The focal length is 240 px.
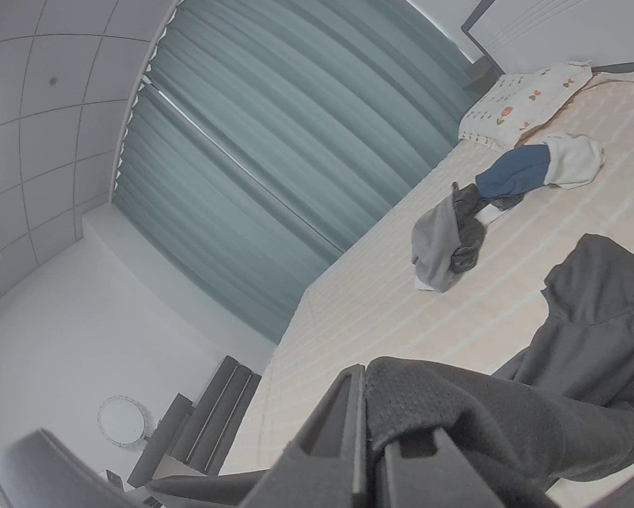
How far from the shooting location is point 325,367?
0.742 metres

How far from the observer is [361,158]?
61.35 inches

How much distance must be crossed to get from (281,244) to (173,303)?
1.520 meters

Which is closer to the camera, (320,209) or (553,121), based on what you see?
(553,121)

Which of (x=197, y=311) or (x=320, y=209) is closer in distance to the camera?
(x=320, y=209)

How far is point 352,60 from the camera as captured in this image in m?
1.254

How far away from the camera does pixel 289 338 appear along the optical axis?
134.4 centimetres

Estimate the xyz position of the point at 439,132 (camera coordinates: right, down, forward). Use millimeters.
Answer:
(790, -811, 1316)

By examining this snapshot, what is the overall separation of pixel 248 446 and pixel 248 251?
1.707 metres

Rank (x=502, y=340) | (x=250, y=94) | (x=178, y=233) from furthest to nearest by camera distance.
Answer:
(x=178, y=233)
(x=250, y=94)
(x=502, y=340)

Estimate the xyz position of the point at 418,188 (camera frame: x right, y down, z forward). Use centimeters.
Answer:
(55.3, -36.6, 120.0)

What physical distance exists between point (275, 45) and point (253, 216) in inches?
53.23

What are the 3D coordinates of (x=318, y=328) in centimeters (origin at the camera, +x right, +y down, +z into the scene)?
(0.3, 33.4, 104.3)

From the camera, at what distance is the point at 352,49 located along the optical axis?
1.218m

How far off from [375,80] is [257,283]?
2.089 meters

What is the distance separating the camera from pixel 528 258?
1.057 ft

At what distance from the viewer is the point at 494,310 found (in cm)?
33.2

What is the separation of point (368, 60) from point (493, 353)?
5.564 ft

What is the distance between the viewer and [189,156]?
1.949 metres

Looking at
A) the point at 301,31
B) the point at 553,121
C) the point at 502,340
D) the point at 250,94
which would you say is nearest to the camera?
the point at 502,340

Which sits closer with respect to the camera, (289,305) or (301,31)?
(301,31)

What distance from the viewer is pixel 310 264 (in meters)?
2.133

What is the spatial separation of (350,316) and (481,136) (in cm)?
92.6
